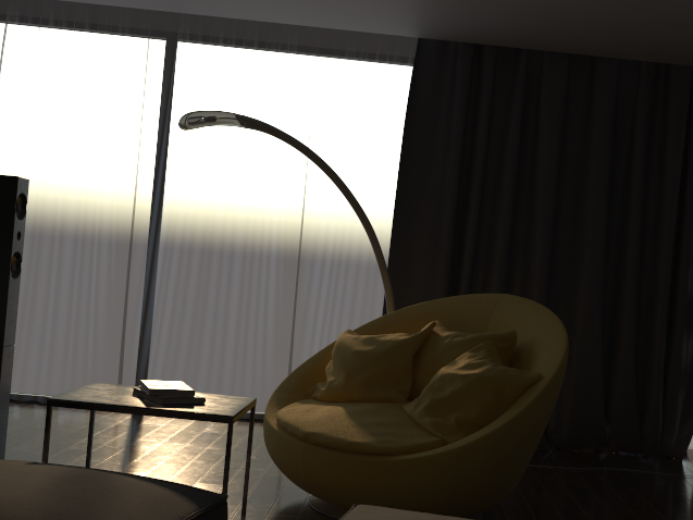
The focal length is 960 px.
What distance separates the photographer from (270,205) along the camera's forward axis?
628 cm

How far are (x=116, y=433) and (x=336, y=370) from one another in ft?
5.42

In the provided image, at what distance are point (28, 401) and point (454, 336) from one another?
3257 millimetres

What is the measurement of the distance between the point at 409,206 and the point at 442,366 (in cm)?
188

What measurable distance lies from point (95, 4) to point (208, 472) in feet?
10.7

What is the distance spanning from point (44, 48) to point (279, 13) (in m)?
1.68

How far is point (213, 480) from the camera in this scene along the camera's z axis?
179 inches

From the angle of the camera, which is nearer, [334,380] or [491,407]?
[491,407]

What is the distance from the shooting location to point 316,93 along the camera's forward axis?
634 centimetres

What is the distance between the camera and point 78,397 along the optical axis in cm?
313

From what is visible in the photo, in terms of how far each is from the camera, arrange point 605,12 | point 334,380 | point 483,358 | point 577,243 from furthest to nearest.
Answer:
1. point 577,243
2. point 605,12
3. point 334,380
4. point 483,358

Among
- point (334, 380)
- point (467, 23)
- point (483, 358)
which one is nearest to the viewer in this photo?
point (483, 358)

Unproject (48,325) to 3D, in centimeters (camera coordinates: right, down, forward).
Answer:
(-193, 43, 628)

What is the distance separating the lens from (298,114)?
6.34 m

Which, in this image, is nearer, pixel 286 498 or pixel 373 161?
pixel 286 498

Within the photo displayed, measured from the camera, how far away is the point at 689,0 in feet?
15.1

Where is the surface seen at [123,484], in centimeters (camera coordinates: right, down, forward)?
(-60, 60, 257)

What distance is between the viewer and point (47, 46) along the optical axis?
6.26 m

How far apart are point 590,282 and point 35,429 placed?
3.43 metres

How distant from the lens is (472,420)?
3.84 meters

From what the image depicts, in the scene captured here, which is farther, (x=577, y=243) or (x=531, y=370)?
(x=577, y=243)

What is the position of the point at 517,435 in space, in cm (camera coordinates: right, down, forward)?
(66, 68, 367)

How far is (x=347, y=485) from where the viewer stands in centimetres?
381
